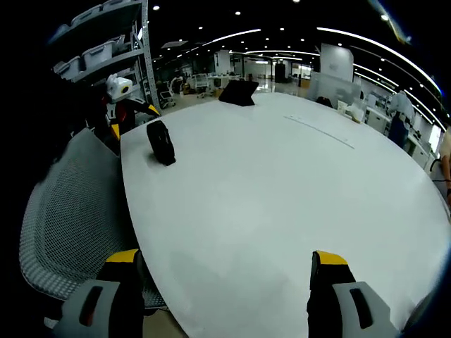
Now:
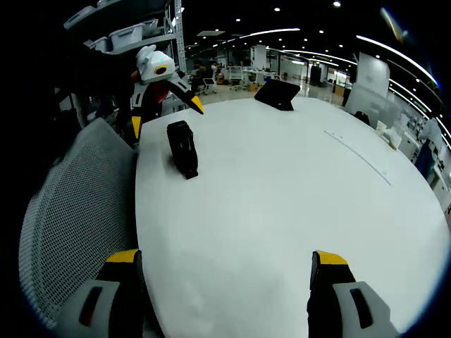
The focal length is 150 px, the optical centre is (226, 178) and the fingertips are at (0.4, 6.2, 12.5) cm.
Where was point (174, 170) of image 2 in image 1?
[155, 162]
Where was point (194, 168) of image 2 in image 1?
[172, 156]
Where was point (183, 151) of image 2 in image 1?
[161, 144]
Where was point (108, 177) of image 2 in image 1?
[98, 176]
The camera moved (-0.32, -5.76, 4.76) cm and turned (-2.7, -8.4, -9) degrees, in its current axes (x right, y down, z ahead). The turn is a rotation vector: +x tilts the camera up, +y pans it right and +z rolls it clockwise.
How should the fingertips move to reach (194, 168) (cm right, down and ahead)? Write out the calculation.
Same point in image 1: (172, 156)
Lens distortion: small
Corrected for the turn = (172, 156) rotated by (2.7, 8.4, 9) degrees = (200, 143)
Parallax in y = 143 - 168 = -25 px
Pixels from centre = 143 - 178 = -35 px
Depth = (focal length · move down - pixels from centre · move ahead) / parallax = (150 · (-5.76) - (-35) · 4.76) / (-25) = (-864 - (-166.6)) / (-25) = -697.4 / (-25) = 27.9 cm
Right of the camera ≈ -6.2 cm
Down from the camera ≈ -1.9 cm
From the fingertips = (right, down, depth) - fingertips = (-6.2, -1.9, 27.9) - (0.4, 6.2, 12.5) = (-6.6, -8.1, 15.4) cm
Between the fingers? no
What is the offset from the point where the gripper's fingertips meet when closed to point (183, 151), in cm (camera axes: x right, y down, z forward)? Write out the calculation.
Same point in image 1: (161, 144)
Lens distortion: too large to triangulate
Estimated depth ≈ 25.6 cm
Right of the camera ≈ -7.7 cm
Down from the camera ≈ -4.8 cm
From the fingertips = (right, down, depth) - fingertips = (-7.7, -4.8, 25.6) - (0.4, 6.2, 12.5) = (-8.1, -11.0, 13.1) cm
Between the fingers? no
